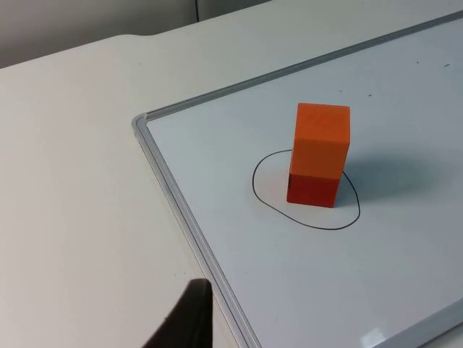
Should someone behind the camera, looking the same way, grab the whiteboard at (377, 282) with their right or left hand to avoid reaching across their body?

right

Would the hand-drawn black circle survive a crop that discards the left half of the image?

yes

